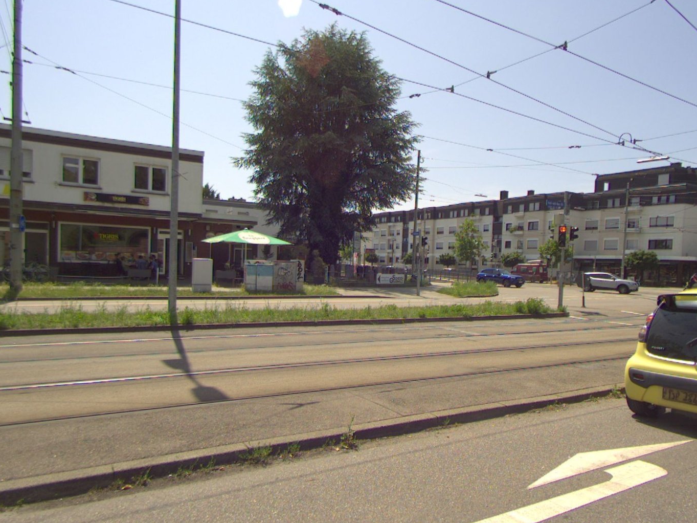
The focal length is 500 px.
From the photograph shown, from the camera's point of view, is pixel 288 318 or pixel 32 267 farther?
pixel 32 267

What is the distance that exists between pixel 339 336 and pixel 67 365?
493cm

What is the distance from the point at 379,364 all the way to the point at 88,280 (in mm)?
19374

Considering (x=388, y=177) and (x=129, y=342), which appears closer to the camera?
(x=129, y=342)

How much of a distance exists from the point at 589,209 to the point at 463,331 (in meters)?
70.5

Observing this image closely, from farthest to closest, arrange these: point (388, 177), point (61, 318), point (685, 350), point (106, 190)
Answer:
point (388, 177), point (106, 190), point (61, 318), point (685, 350)

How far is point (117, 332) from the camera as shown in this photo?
928cm

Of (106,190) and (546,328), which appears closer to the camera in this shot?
(546,328)

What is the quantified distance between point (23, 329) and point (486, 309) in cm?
1179

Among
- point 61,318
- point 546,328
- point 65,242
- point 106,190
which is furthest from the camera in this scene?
point 65,242

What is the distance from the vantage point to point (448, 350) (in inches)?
350

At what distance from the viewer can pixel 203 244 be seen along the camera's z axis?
102 feet

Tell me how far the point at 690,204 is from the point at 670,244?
222 inches

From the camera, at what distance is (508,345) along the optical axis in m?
9.71

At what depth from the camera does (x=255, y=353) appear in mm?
7839

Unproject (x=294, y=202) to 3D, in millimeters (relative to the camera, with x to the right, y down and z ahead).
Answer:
(-4385, -4542, 41107)

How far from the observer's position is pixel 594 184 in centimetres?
7605

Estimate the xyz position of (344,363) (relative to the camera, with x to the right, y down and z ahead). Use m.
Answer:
(-0.05, 1.46, 7.48)

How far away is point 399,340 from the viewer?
9.65 meters

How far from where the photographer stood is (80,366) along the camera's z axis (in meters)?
6.50

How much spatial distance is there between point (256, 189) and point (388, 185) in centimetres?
1127

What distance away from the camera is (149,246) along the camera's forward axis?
92.8 feet

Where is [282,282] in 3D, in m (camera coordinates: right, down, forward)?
(-3.16, 0.97, 23.95)
